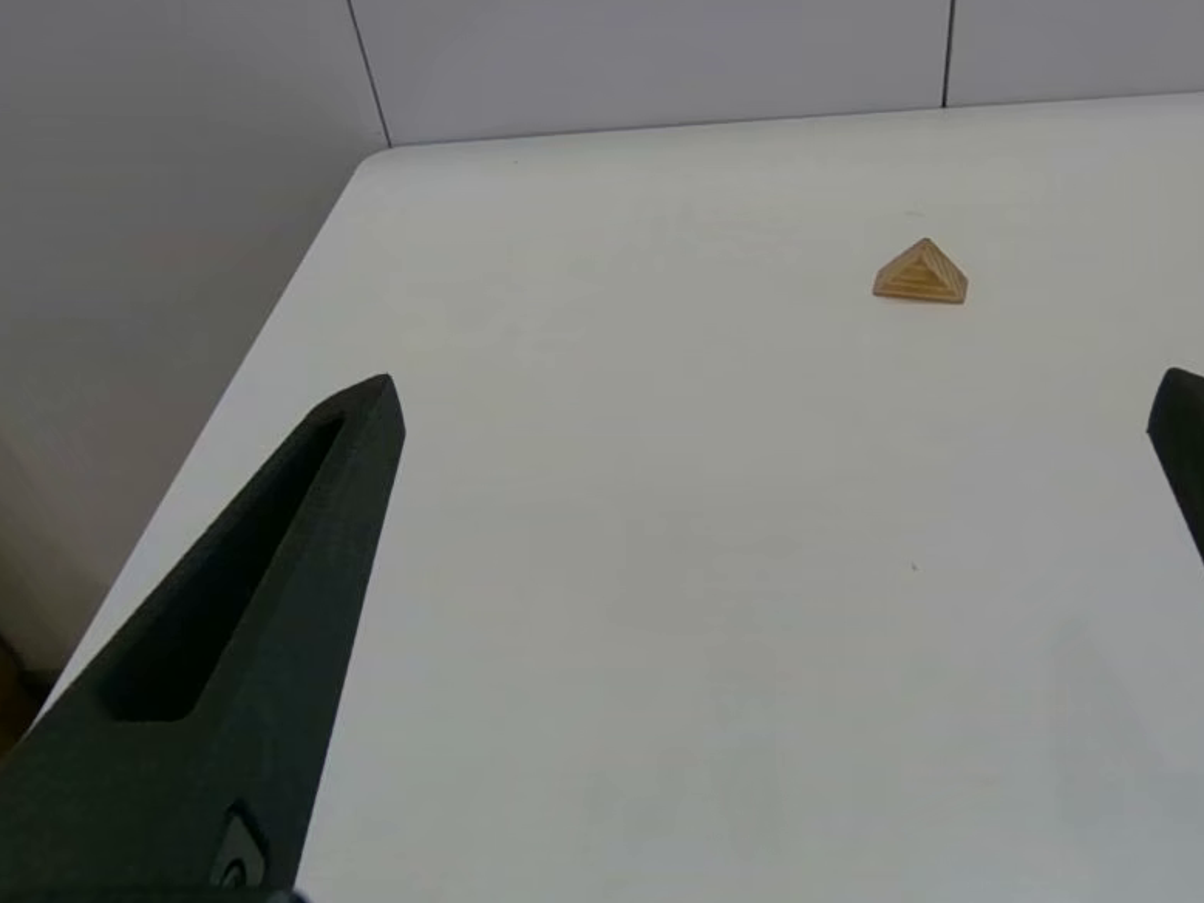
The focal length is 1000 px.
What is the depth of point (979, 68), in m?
0.694
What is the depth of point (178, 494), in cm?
44.2
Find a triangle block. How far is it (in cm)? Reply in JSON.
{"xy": [920, 276], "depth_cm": 52.0}
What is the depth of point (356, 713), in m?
0.348
